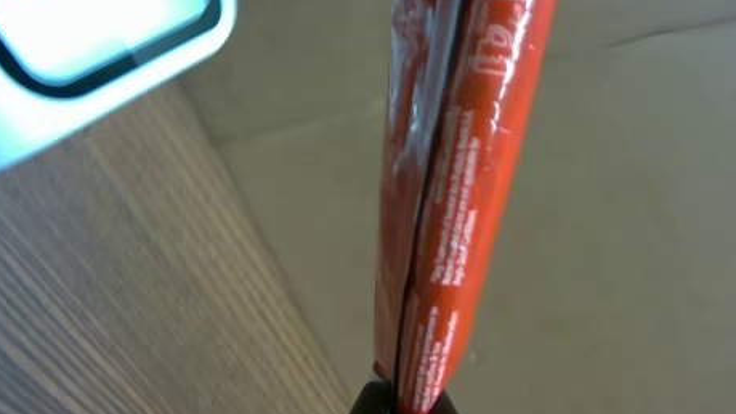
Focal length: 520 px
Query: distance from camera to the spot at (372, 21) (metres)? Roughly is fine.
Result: about 0.26m
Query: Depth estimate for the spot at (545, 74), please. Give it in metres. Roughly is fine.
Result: about 0.25m
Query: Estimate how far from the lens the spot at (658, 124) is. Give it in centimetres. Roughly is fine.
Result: about 24cm
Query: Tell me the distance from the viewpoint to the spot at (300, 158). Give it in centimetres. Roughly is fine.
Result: about 31cm
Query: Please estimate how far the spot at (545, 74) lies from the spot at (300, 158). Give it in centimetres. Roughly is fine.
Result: about 15cm
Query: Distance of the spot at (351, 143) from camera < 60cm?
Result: yes
